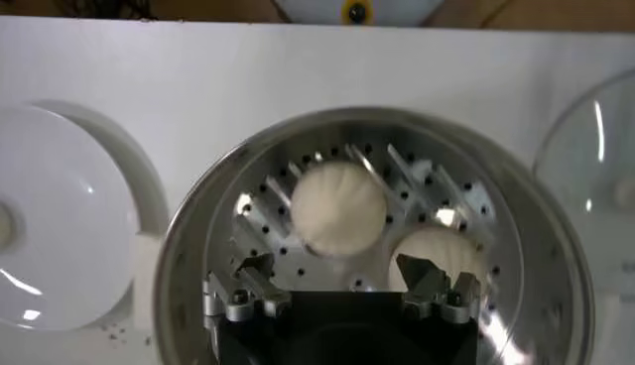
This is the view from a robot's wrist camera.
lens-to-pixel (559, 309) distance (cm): 22.8
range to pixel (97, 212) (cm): 44.7
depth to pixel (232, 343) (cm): 13.2
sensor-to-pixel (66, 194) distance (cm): 44.8
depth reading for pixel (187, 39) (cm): 41.0
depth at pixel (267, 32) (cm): 40.1
